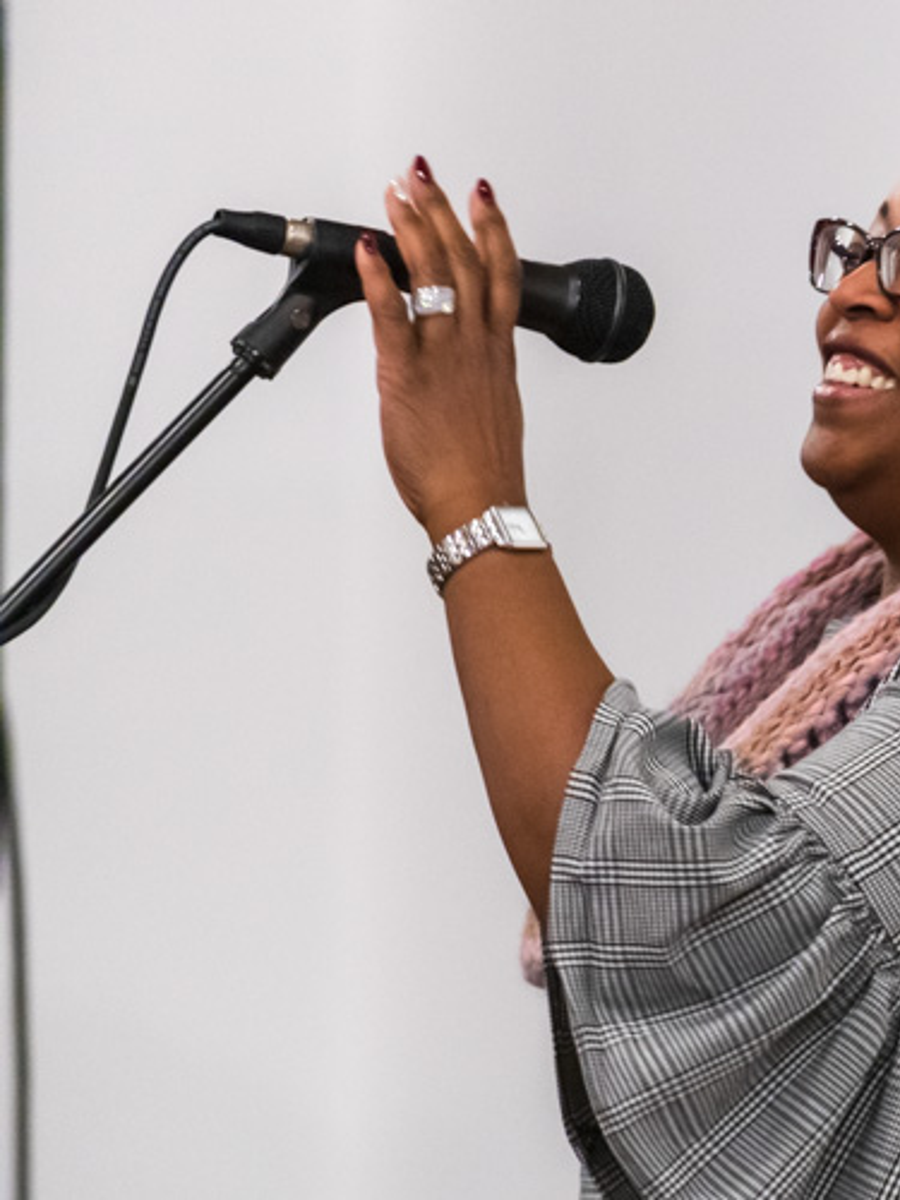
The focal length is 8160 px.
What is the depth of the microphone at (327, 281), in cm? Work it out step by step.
Edges: (246, 325), (654, 325)
Physical size across the line of sight ≈ 18.6 cm
Apparent size = 654 - 246 = 408 px
Depth = focal length × physical size / apparent size = 8160 × 18.6 / 408 = 372.0 cm
